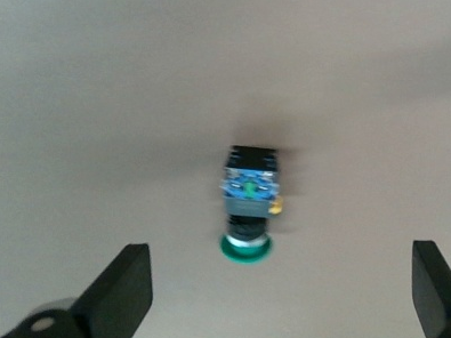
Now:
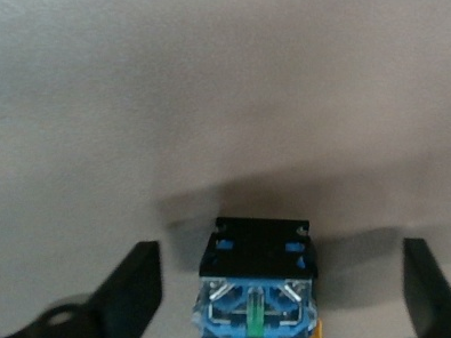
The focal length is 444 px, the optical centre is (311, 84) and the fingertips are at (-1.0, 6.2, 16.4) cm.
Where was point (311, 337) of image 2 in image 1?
[275, 200]
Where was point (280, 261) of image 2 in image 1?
[261, 164]
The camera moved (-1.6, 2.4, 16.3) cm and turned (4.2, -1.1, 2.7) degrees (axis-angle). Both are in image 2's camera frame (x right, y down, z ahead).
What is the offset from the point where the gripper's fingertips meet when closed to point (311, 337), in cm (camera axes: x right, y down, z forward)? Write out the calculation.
In image 1: (275, 200)
Lens distortion: small
With the camera's turn undone = (275, 200) rotated by (-4.2, 1.1, -2.7) degrees = (289, 237)
Disparity in y = 237 - 337 = -100 px
Pixels from centre = 237 - 84 = 153 px
Depth = (focal length * move down - pixels from centre * move ahead) / disparity = (444 * 2.4 - 153 * 16.3) / (-100) = (1065.6 - 2493.9) / (-100) = -1428.3 / (-100) = 14.3 cm
Right of the camera = (x - centre x) * depth / focal length = (311 - 311) * 14.3 / 444 = 0.0 cm
Down from the camera = (y - centre y) * depth / focal length = (337 - 84) * 14.3 / 444 = 8.1 cm
Offset = (right, down, depth) - fingertips = (0.0, 8.1, 14.3) - (-1.0, 6.2, 16.4) = (1.0, 1.9, -2.1) cm
Would closing now pinch that exact spot? maybe
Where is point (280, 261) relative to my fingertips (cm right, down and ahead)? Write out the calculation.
In image 1: (261, 164)
Lens distortion: small
With the camera's turn undone = (261, 164) rotated by (-4.2, 1.1, -2.7) degrees = (274, 200)
Disparity in y = 200 - 261 = -61 px
Pixels from centre = 200 - 84 = 116 px
Depth = (focal length * move down - pixels from centre * move ahead) / disparity = (444 * 2.4 - 116 * 16.3) / (-61) = (1065.6 - 1890.8) / (-61) = -825.2 / (-61) = 13.5 cm
Right of the camera = (x - centre x) * depth / focal length = (280 - 311) * 13.5 / 444 = -0.9 cm
Down from the camera = (y - centre y) * depth / focal length = (261 - 84) * 13.5 / 444 = 5.4 cm
Offset = (right, down, depth) - fingertips = (-0.9, 5.4, 13.5) - (-1.0, 6.2, 16.4) = (0.1, -0.8, -2.9) cm
Would closing now pinch that exact spot? maybe
